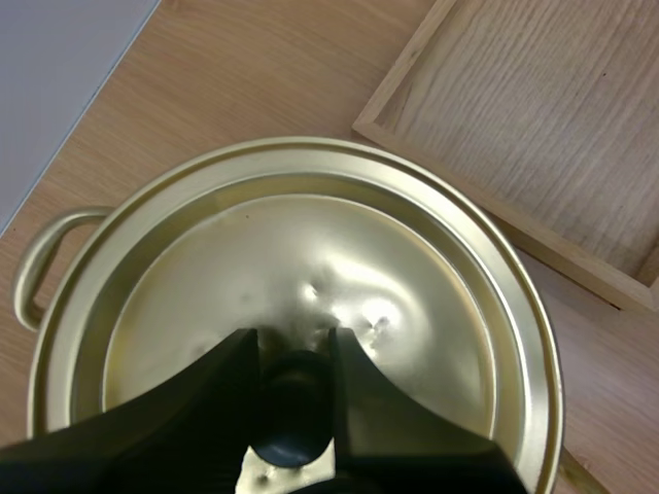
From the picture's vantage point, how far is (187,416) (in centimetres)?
7.3

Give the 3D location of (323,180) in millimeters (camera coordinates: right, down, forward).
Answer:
(-4, -22, 134)

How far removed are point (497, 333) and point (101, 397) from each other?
0.453 ft

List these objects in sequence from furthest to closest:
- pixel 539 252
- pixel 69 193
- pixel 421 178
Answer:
pixel 69 193 > pixel 539 252 > pixel 421 178

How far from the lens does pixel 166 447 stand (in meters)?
0.065

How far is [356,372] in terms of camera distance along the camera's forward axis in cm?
9.0

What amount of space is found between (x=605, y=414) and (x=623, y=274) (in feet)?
0.233

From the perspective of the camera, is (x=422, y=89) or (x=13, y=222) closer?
(x=422, y=89)

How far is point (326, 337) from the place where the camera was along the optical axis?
13.7cm

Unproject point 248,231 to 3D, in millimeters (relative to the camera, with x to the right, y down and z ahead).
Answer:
(-31, -5, 140)

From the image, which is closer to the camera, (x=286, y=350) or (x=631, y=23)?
(x=286, y=350)

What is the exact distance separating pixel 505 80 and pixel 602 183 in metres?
0.070

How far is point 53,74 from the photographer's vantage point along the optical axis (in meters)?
0.237

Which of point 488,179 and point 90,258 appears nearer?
point 90,258

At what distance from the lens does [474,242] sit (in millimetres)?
129

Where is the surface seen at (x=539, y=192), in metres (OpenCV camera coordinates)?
(0.099, -0.026, 0.196)

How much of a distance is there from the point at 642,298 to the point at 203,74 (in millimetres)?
248

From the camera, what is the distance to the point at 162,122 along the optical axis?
0.228m

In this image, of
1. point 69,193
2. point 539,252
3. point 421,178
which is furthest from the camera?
point 69,193

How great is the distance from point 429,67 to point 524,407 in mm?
165

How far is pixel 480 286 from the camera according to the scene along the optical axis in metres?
0.132

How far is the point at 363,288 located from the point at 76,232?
18.3cm

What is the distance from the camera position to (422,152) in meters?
0.203
